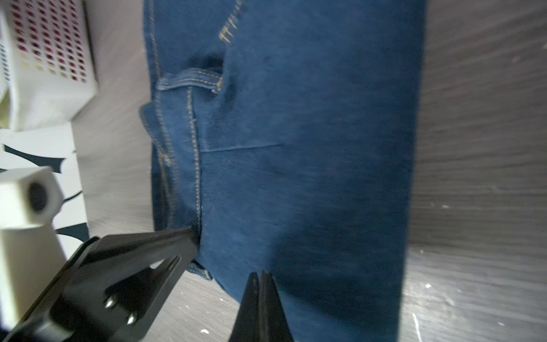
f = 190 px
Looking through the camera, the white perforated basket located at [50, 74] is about 11.7 inches away.
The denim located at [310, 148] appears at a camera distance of 3.8 inches.
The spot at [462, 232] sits 3.5 inches from the camera.
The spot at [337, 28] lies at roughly 3.4 inches from the camera.
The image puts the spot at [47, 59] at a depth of 11.7 inches.
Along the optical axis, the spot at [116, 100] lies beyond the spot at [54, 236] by 7.3 inches.
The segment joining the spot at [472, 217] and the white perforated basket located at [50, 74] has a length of 19.8 inches.
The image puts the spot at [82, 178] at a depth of 20.4 inches.
